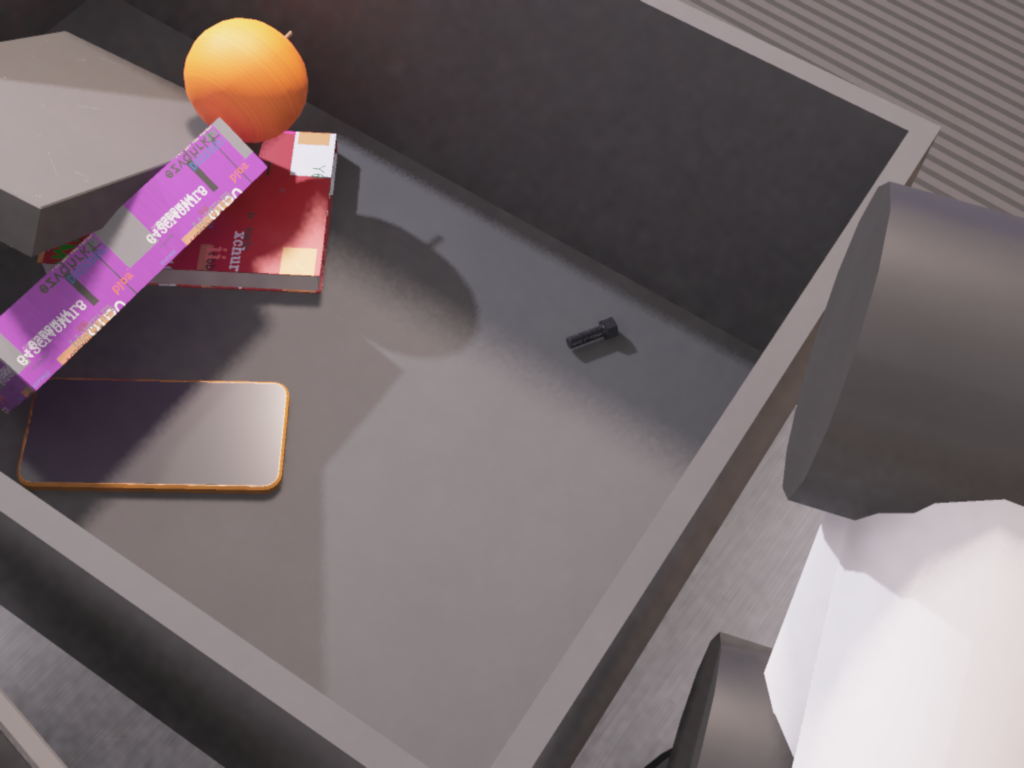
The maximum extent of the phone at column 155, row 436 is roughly 14.9 cm.
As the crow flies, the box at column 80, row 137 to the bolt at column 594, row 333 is 32.2 cm.
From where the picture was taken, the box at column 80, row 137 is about 69.6 cm away.
